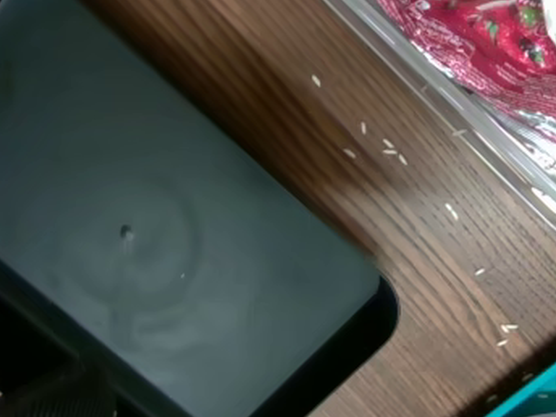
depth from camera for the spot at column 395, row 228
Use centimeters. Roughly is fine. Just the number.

28

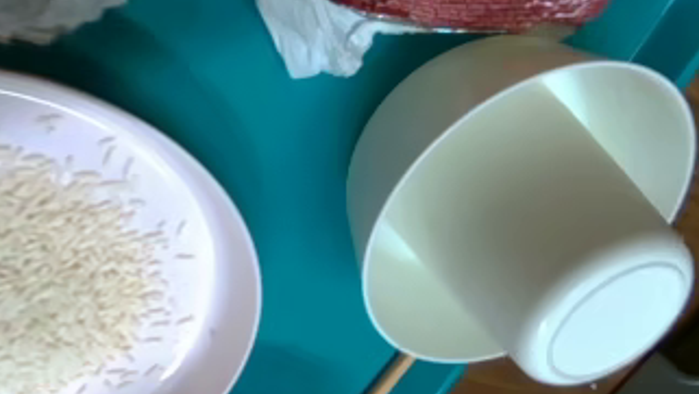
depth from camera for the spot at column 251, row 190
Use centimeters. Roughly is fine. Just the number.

24

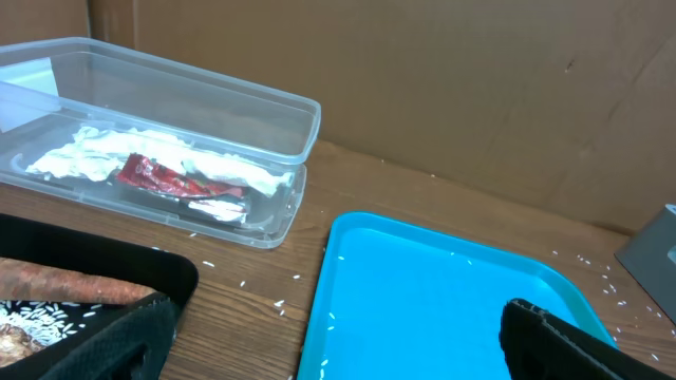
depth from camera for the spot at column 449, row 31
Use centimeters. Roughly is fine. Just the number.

51

